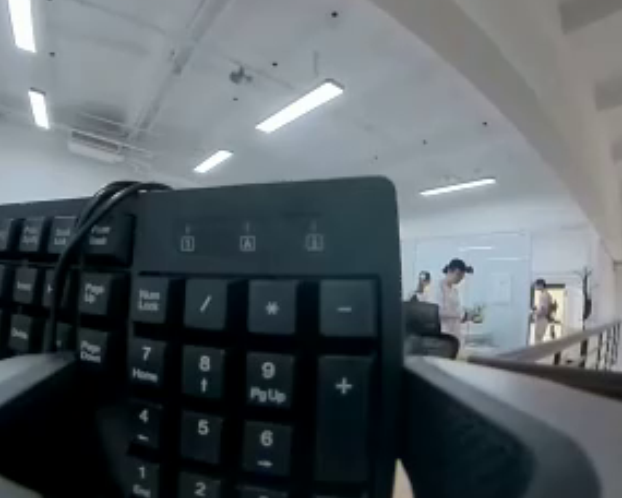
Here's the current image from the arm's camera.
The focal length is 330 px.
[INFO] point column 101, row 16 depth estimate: 2.19 metres
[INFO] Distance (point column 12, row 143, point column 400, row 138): 6.38 metres
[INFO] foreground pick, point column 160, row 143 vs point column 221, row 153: Point column 221, row 153
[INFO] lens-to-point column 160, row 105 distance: 3.79 metres
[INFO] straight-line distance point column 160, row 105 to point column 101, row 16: 1.62 metres
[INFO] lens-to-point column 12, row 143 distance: 3.70 metres
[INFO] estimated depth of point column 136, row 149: 4.67 metres
